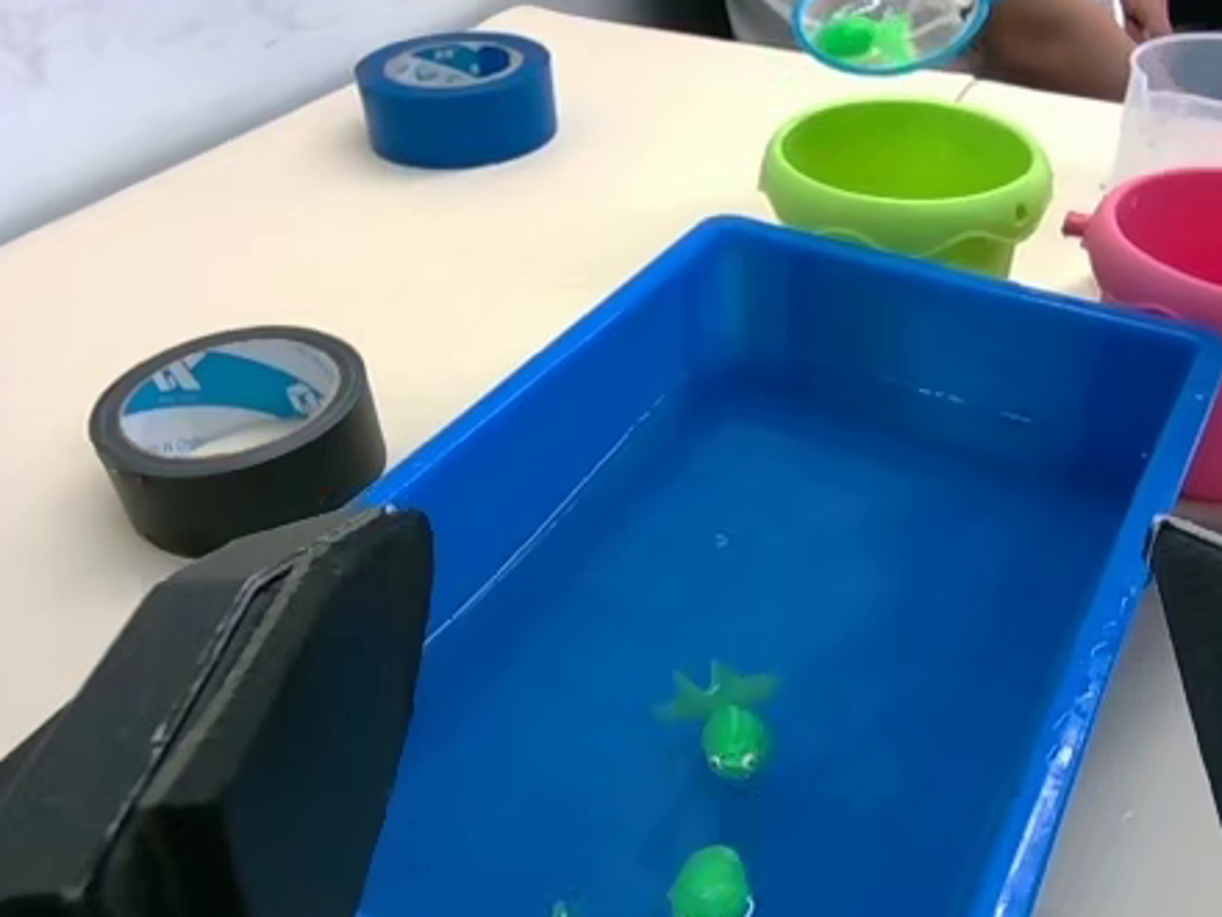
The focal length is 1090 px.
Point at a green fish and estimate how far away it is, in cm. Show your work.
Location: (737, 737)
Endpoints: (661, 716), (764, 724)
Size in the image = √((764 - 661)² + (724 - 716)²) = 103 px
Actual size ≈ 2.9 cm
Depth = focal length × actual size / size in the image = 1090 × 2.9 / 103 = 30.7 cm
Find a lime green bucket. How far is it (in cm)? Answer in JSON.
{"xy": [870, 154], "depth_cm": 48.6}
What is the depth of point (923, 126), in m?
0.489
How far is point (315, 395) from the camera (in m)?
0.405
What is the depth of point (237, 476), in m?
0.351
